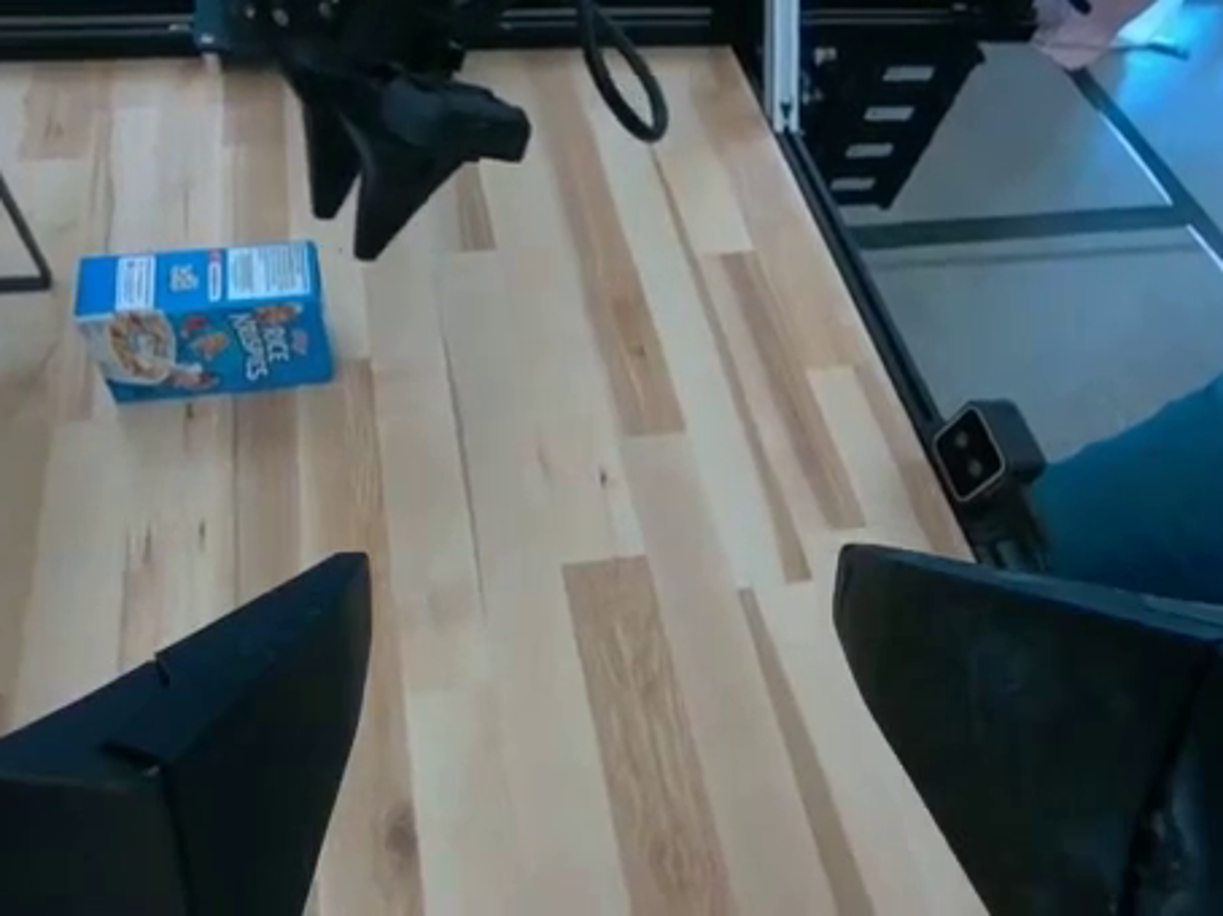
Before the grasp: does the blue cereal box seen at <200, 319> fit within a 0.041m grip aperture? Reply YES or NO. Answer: NO
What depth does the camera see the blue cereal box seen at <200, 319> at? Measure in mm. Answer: 446mm or so.
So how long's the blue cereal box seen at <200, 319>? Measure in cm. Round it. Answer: About 12cm, I think.
